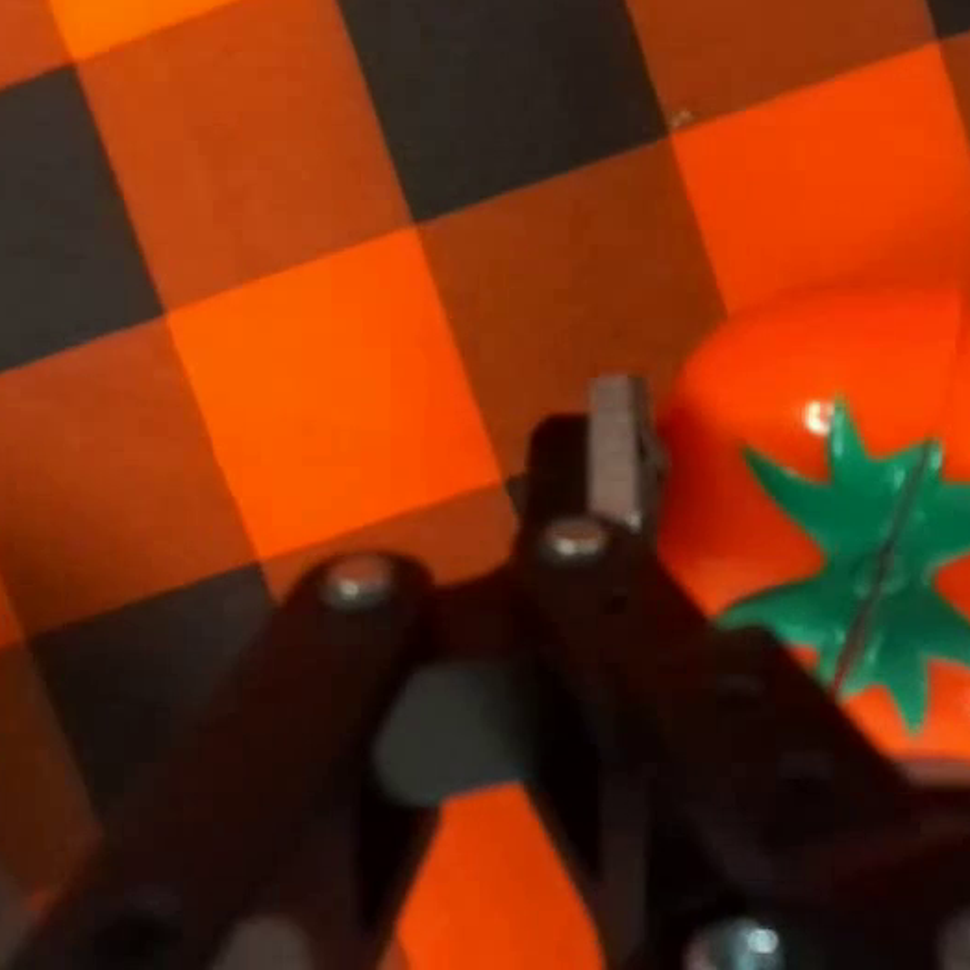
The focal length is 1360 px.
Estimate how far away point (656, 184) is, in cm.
21.0
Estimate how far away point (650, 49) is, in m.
0.21
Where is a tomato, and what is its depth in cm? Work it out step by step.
Position in the image: (887, 500)
Edge pixels: (851, 291), (922, 757)
Size in the image = √((922 − 851)² + (757 − 291)²) = 471 px
Physical size ≈ 5.3 cm
Distance = focal length × physical size ÷ size in the image = 1360 × 5.3 ÷ 471 = 15.3 cm
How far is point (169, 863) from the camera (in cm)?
8.6
